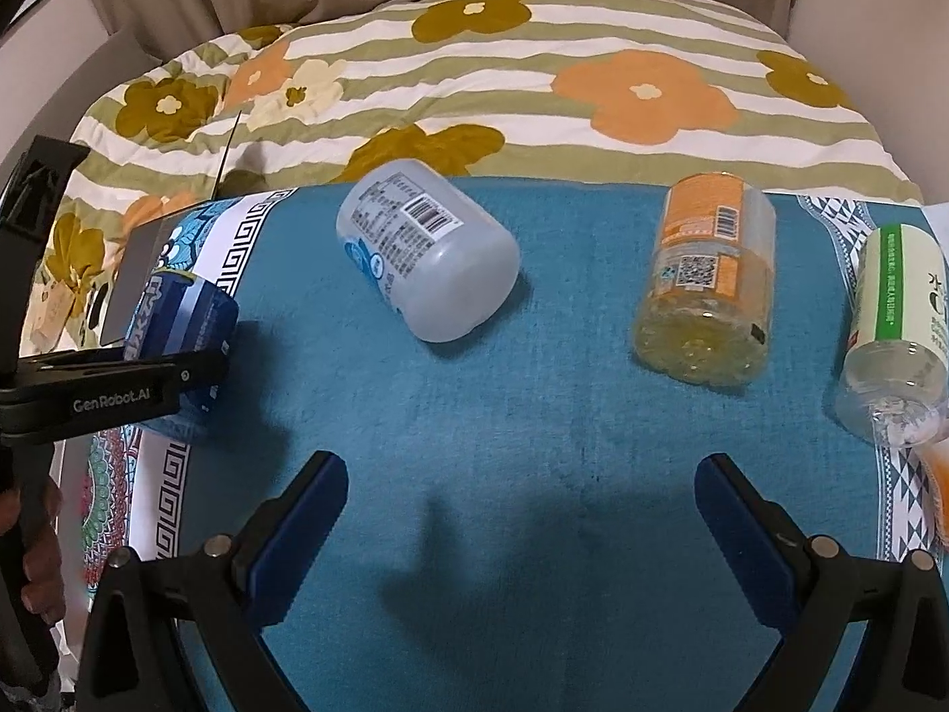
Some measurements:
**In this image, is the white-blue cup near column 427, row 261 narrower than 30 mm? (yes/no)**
No

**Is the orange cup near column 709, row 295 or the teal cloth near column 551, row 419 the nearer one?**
orange cup

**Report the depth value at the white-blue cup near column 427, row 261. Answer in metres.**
0.149

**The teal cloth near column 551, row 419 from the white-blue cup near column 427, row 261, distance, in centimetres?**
8.5

